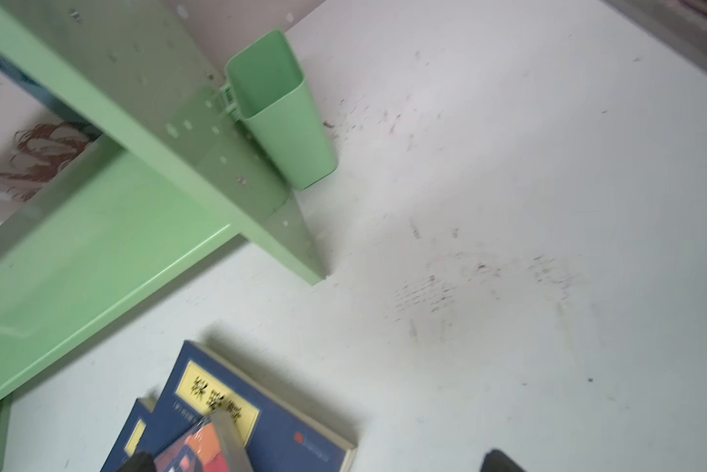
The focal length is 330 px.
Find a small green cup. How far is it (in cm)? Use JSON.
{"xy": [267, 91], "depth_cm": 33.0}
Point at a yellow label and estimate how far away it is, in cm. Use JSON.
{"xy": [201, 390], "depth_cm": 29.7}
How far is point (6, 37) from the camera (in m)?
0.104
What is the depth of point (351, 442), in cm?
25.2
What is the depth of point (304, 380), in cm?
28.5
